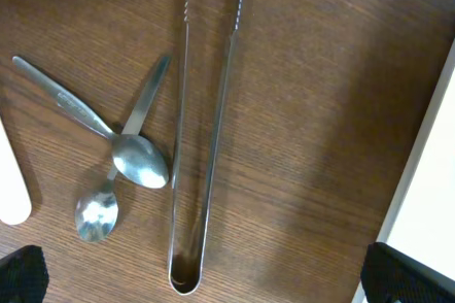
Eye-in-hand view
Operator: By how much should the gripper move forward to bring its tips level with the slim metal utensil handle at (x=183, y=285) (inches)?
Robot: Counting only the direction the gripper points, the slim metal utensil handle at (x=183, y=285) is ahead of the jaw tips by 4 in.
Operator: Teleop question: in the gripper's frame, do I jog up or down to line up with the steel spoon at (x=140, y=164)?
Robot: In the tool frame, pointing straight at the steel spoon at (x=140, y=164) requires the gripper to move down.
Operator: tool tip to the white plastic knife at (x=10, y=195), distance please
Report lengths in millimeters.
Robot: The gap between the jaw tips and the white plastic knife at (x=10, y=195) is about 172 mm.
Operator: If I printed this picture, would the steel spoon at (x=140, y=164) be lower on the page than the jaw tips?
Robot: No.
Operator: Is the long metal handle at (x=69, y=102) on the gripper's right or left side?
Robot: With respect to the fingers, the long metal handle at (x=69, y=102) is located on the left.
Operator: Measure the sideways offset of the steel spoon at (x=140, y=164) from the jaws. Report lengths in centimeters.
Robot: In the left-right direction, the steel spoon at (x=140, y=164) is displaced from the claw by 4 cm left.
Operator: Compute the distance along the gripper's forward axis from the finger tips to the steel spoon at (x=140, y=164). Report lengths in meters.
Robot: The forward distance from the fingertips along the approach axis to the steel spoon at (x=140, y=164) is 0.13 m.
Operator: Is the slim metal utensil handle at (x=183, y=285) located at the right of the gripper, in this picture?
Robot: No.
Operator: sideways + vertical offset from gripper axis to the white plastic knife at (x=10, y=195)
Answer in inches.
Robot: In the gripper frame, pointing the fingers straight at the white plastic knife at (x=10, y=195) calls for a shift of 5 in left and 2 in down.
